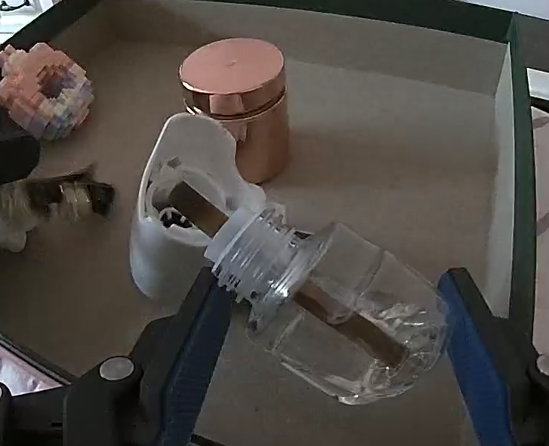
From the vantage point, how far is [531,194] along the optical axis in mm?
129

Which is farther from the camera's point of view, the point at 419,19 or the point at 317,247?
the point at 419,19

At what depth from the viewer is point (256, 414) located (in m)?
0.14

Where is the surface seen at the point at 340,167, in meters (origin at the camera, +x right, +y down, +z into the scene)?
(0.030, -0.026, 0.214)

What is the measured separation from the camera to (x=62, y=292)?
179mm

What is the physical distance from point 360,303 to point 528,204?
69 millimetres

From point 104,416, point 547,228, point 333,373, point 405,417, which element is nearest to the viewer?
point 104,416

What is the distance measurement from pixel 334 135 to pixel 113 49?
0.589 ft

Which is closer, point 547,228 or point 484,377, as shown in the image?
point 484,377

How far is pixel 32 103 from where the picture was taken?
0.718ft

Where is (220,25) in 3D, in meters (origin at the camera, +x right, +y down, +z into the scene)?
(-0.037, -0.124, 0.275)

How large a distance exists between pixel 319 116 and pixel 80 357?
166 millimetres

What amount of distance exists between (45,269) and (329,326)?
0.458 ft

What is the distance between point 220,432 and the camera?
14.2 centimetres

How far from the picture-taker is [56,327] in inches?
6.63

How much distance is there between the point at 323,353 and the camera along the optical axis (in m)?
0.10

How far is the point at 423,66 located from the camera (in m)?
0.24

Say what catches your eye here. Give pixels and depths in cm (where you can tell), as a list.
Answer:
- dark hair clip [68,198]: 18.9 cm
- clear glass bottle [346,323]
- white holder [161,261]: 14.2 cm
- tray [513,173]: 15.0 cm
